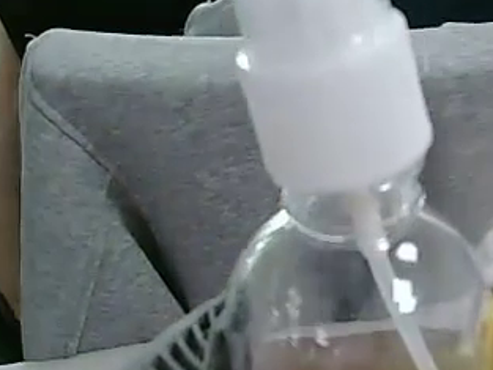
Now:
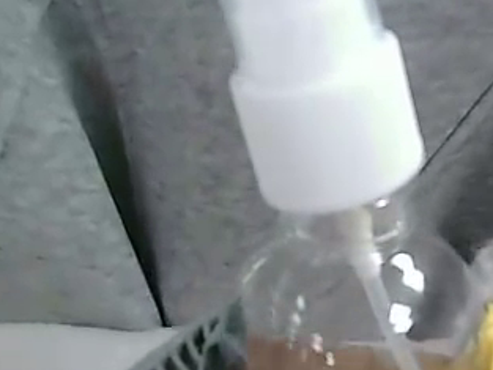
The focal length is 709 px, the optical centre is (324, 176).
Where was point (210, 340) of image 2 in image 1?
on the gripper
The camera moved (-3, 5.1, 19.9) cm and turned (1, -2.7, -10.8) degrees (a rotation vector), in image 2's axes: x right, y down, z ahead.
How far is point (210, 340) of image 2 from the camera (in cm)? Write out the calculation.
Same point in image 1: it moves with the camera, so can't triangulate
Depth by eye: about 10.8 cm
